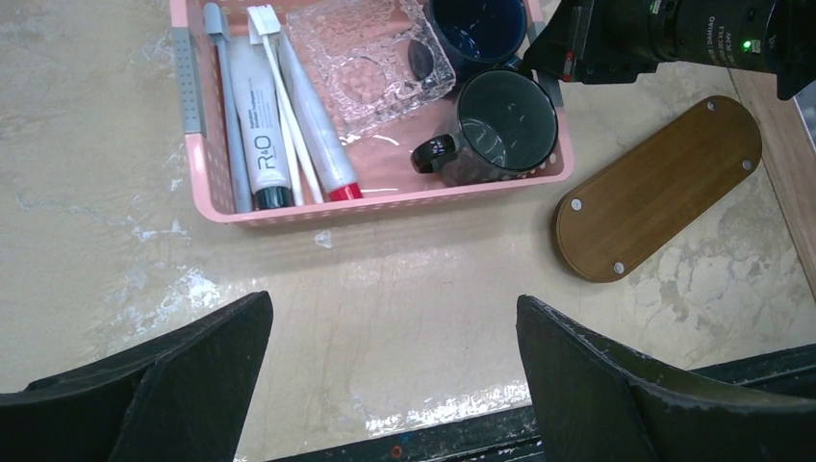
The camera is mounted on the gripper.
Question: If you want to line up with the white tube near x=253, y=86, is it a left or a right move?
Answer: Left

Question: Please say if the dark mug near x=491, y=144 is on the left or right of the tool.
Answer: Right

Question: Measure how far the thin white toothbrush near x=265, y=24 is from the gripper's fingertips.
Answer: 31.7 centimetres

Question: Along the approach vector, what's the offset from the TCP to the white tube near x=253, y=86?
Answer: 24.6 centimetres

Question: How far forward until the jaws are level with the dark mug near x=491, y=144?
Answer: 21.0 centimetres

